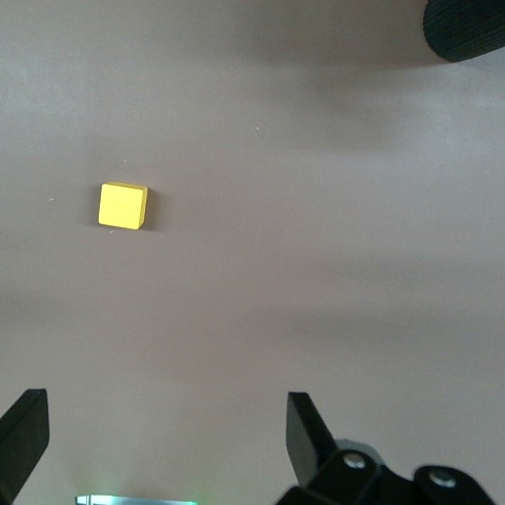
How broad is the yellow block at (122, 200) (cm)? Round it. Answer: Around 5 centimeters across.
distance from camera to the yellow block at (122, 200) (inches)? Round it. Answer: Estimated at 19 inches.
